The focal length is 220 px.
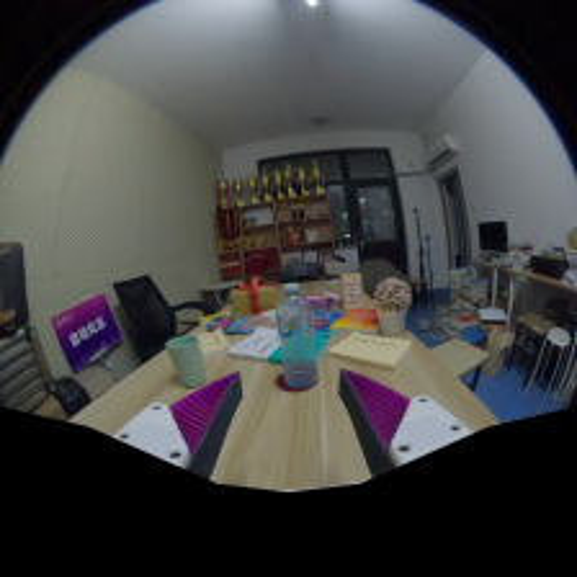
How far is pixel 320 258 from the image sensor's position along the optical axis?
3.364m

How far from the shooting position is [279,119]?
8.669 feet

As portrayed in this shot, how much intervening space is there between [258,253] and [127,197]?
2135 millimetres

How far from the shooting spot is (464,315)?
5.431ft

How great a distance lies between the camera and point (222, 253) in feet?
11.120

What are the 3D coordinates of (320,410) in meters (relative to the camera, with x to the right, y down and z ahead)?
(0.055, 0.221, 0.357)

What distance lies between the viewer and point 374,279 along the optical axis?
2777 millimetres

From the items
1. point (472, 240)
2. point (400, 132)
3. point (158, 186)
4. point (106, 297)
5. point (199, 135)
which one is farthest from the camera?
point (400, 132)

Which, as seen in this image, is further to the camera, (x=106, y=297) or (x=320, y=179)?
(x=320, y=179)

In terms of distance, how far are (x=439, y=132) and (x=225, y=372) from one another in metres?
4.028

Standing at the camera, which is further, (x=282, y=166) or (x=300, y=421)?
(x=282, y=166)

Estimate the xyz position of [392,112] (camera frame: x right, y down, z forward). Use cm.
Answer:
(155.9, -265.5, 231.0)

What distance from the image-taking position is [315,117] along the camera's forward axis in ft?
8.631

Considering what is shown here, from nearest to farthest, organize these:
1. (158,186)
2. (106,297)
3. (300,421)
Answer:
(300,421) < (106,297) < (158,186)

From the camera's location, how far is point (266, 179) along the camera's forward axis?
127.03 inches

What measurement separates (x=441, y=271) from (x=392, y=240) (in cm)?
112.2

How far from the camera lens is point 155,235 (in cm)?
203.2

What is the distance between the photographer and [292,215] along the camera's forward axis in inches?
130.37

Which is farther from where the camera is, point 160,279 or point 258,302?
point 160,279

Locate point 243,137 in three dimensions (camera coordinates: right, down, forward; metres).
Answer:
(-0.763, -2.452, 3.040)

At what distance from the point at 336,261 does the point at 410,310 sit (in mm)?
1390

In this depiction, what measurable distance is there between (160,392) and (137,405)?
2.92 inches

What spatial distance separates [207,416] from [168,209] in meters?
2.691
